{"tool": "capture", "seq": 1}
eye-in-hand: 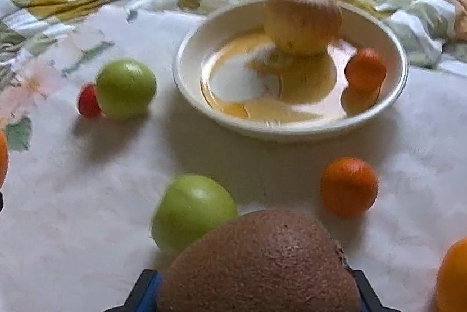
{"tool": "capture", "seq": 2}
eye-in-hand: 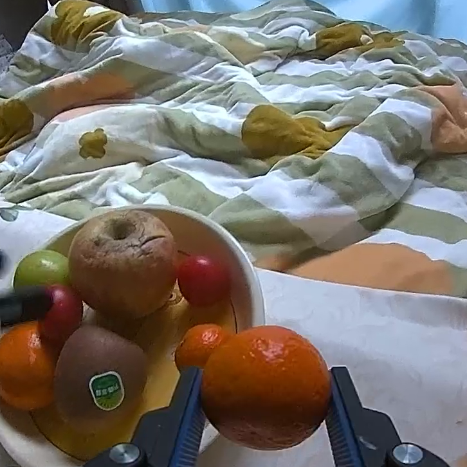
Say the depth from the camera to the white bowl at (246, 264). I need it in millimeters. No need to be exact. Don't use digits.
Two hundred thirty-eight millimetres.
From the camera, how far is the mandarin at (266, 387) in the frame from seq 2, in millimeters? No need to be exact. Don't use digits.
Ninety-eight millimetres.
